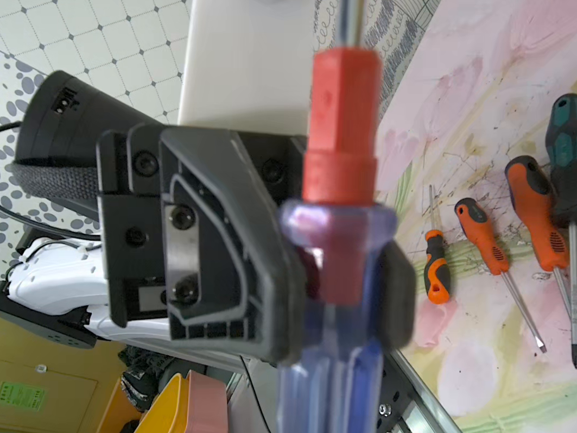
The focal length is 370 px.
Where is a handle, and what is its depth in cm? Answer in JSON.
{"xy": [526, 180], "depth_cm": 30.8}
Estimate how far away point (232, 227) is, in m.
0.080
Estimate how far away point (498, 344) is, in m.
0.315
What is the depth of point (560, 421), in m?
0.257
